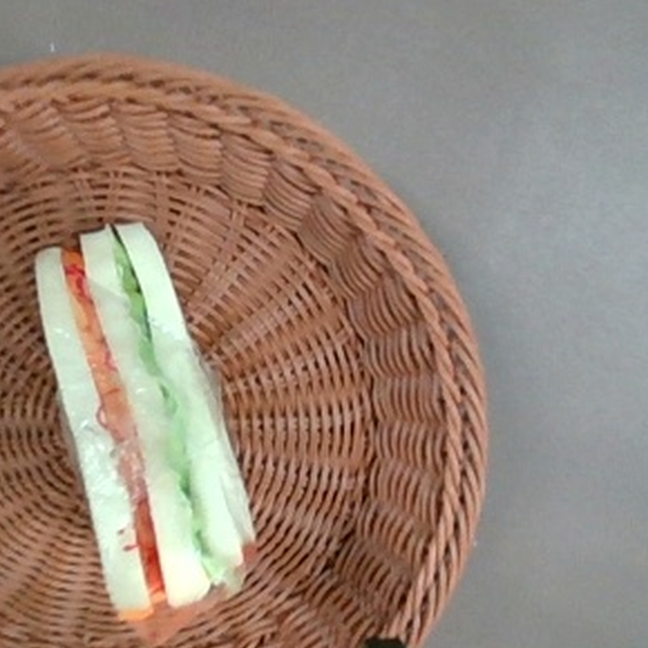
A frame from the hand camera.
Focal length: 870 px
In the picture, is moving to the sandwich from the centre a move away from or towards the left edge?

towards

Should someone behind the camera, looking the same way, grab the sandwich with their left or right hand to avoid reaching across their body?

left

